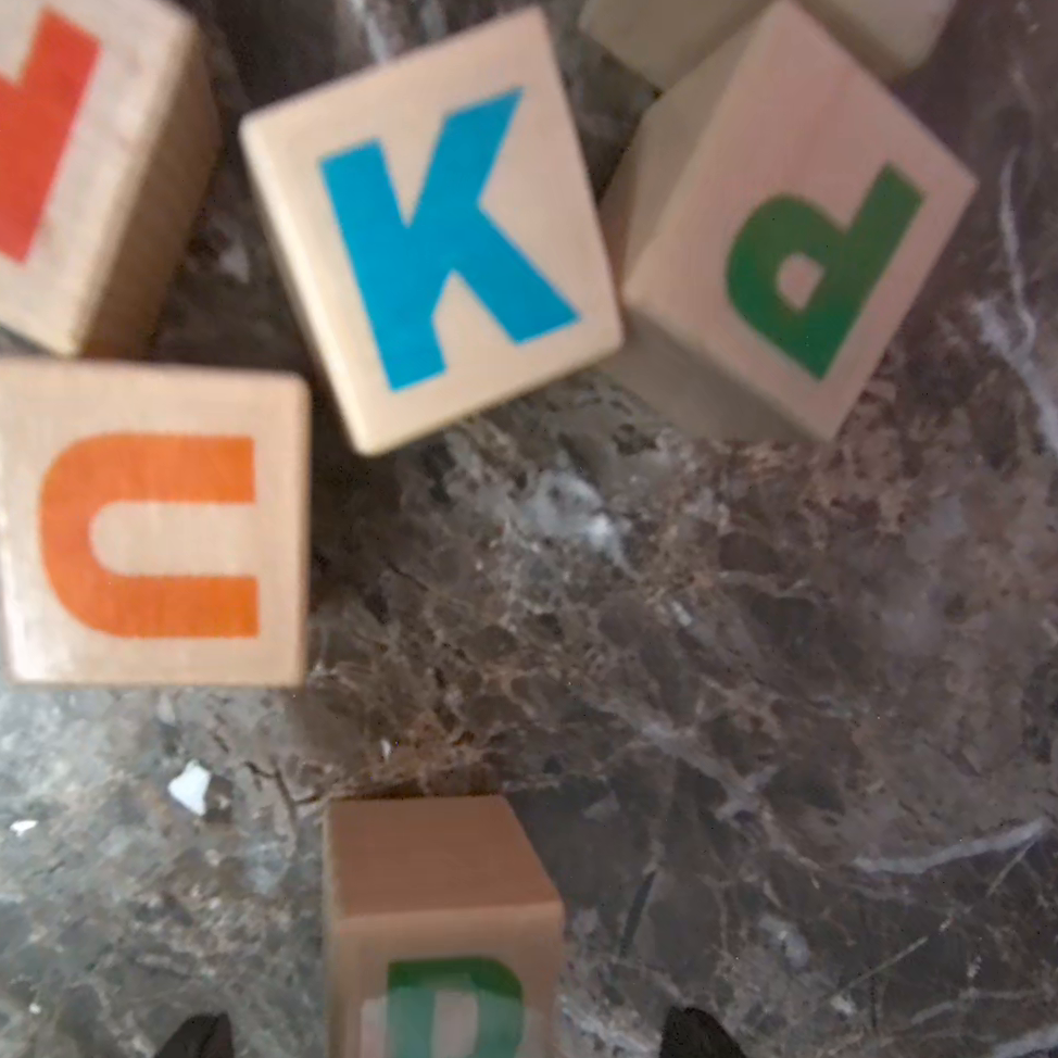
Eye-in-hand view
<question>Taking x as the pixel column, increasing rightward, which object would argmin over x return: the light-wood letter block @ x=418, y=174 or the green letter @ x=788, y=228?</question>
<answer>the light-wood letter block</answer>
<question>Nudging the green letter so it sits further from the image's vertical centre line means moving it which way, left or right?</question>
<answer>right</answer>
